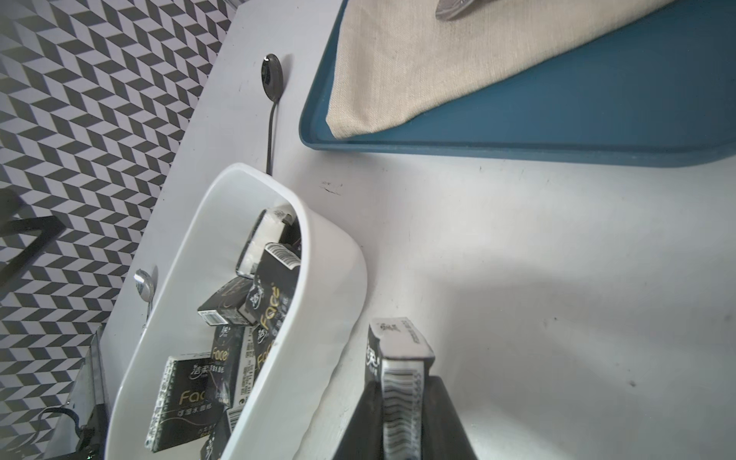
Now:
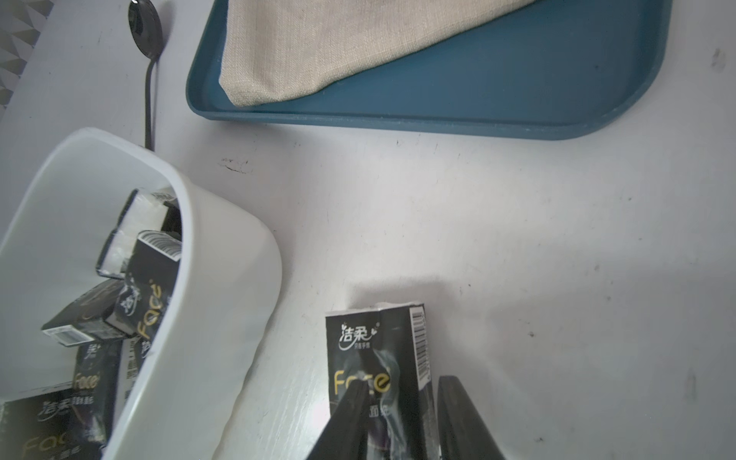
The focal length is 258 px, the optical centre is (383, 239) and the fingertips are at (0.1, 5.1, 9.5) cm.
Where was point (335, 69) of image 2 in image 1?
[423, 103]
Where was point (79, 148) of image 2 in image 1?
[231, 178]
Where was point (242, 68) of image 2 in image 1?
[344, 107]
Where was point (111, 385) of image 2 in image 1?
[235, 361]
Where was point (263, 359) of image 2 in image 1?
[346, 360]
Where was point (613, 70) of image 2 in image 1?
out of view
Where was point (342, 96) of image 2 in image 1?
[429, 125]
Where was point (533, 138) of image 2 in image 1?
[639, 165]
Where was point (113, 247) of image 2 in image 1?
[247, 253]
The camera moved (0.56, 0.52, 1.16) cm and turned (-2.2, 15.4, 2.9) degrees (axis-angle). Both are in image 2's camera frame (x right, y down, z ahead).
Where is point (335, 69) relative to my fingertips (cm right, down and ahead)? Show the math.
Match in image 1: (423, 103)
Lens distortion: small
Without the rotation = (423, 103) rotated by (2.2, -15.4, -2.9) degrees = (346, 90)
Disparity in y = 90 - 69 = 21 px
Pixels from centre = 90 - 239 = -149 px
Depth = (focal length * move down - pixels from centre * move ahead) / disparity = (258 * 0.52 - (-149) * 1.16) / 21 = (134.16 - (-172.84)) / 21 = 307 / 21 = 14.6 cm
Right of the camera: about -2.7 cm
Down from the camera: about -9.0 cm
Offset = (right, down, depth) - fingertips = (-2.7, -9.0, 14.6) - (0.1, 5.1, 9.5) = (-2.8, -14.1, 5.1) cm
Would the fingertips close on that exact spot? no
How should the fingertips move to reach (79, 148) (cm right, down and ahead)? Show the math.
Match in image 1: (231, 178)
Lens distortion: small
Without the rotation = (231, 178) rotated by (2.2, -15.4, -2.9) degrees = (110, 163)
Disparity in x = 110 - 79 = 31 px
Pixels from centre = 110 - 383 = -273 px
Depth = (focal length * move right - pixels from centre * move ahead) / disparity = (258 * 0.56 - (-273) * 1.16) / 31 = (144.48 - (-316.68)) / 31 = 461.16 / 31 = 14.9 cm
Right of the camera: about -17.7 cm
Down from the camera: about -4.9 cm
Offset = (right, down, depth) - fingertips = (-17.7, -4.9, 14.9) - (0.1, 5.1, 9.5) = (-17.8, -10.0, 5.4) cm
Would the fingertips close on that exact spot? no
